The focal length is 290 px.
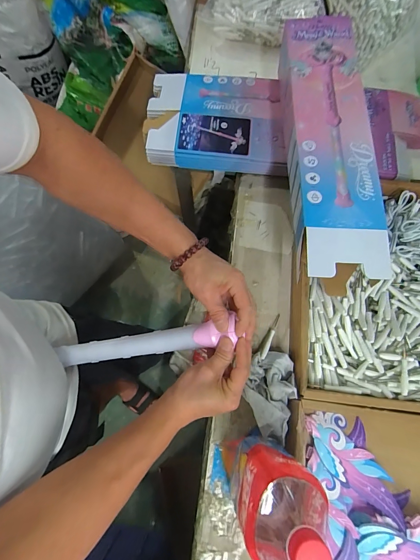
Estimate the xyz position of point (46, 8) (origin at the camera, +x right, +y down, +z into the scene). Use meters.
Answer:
(-0.530, -0.880, 0.941)

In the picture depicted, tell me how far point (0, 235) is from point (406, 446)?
0.952m

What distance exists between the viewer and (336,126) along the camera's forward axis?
43.3cm

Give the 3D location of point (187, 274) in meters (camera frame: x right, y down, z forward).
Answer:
(-0.029, -0.007, 0.373)

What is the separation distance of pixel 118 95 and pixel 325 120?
0.768 m

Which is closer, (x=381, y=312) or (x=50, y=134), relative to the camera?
(x=50, y=134)

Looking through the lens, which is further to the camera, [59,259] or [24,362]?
[59,259]

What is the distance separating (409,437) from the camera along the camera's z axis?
1.486 feet

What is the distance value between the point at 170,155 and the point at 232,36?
37.1 centimetres

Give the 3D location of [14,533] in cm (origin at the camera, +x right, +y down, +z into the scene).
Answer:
(-15.5, 20.1, 23.0)

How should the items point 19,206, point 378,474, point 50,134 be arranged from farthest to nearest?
point 19,206
point 378,474
point 50,134

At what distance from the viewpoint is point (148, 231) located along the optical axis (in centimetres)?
35.9

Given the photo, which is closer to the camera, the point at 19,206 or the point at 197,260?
the point at 197,260

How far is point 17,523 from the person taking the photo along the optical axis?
237 millimetres

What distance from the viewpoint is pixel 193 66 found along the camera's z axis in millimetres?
686

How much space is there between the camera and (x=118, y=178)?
1.071 feet

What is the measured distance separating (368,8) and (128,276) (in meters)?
1.100

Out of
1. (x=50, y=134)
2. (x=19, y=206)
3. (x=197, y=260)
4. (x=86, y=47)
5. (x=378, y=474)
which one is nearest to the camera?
(x=50, y=134)

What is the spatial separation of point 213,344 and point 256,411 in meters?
0.136

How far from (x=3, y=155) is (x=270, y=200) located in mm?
441

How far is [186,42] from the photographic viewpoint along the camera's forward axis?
79.9 centimetres

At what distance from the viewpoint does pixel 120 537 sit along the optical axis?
95.0 cm

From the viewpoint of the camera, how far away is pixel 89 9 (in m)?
0.907
